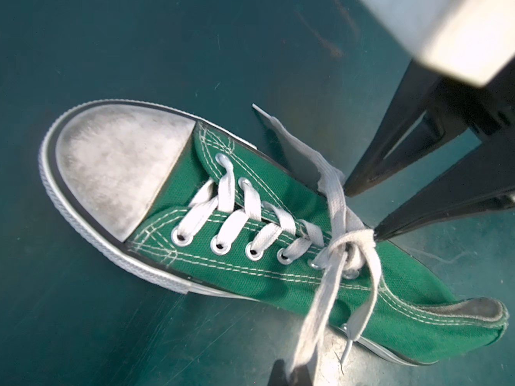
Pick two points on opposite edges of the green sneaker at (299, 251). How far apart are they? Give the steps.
Physical span ≈ 24.2 cm
Opposite edges: (64, 114), (469, 350)
Span in pixels = √((469 - 64)² + (350 - 114)²) = 469 px
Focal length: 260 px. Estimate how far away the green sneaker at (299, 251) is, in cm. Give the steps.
Depth = focal length · physical span / span in pixels = 260 · 24.2 / 469 = 13.4 cm
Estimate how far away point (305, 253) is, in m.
0.14
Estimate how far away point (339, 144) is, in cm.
21.8
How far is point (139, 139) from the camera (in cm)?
12.6
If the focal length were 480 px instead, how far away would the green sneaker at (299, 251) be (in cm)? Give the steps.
Depth = focal length · physical span / span in pixels = 480 · 24.2 / 469 = 24.8 cm
